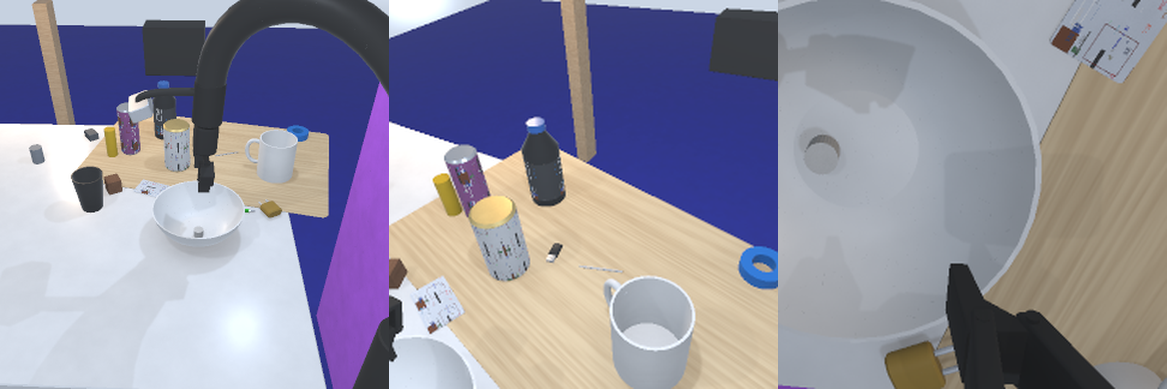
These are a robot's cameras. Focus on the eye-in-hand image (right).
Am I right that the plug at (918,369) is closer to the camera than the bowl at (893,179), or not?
No
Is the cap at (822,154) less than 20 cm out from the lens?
No
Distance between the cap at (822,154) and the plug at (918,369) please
Roughly 174 mm
